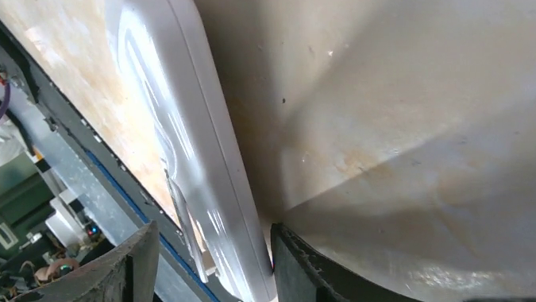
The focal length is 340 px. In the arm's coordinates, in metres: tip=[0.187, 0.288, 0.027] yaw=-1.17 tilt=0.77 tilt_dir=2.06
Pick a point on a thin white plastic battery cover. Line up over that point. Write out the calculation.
Thin white plastic battery cover: pixel (160, 50)
Where the gripper would land: (215, 229)
Gap right in the image: about -0.011 m
Gap up in the image: about 0.085 m
Image right, in the arm's axes = (cos(yaw), sin(yaw)) = (cos(-1.17), sin(-1.17)) = (0.390, -0.921)
Image up, in the arm's axes = (-sin(yaw), cos(yaw)) = (0.921, 0.390)
Move = gap right * image right + gap up * image up = -0.011 * (0.390, -0.921) + 0.085 * (0.921, 0.390) = (0.074, 0.043) m
Target = tip + move = (0.187, 0.288) + (0.074, 0.043) = (0.261, 0.331) m
Length of the move = sqrt(0.074^2 + 0.043^2) = 0.086 m
Already lined up (within 0.02 m)? 0.086 >= 0.02, so no
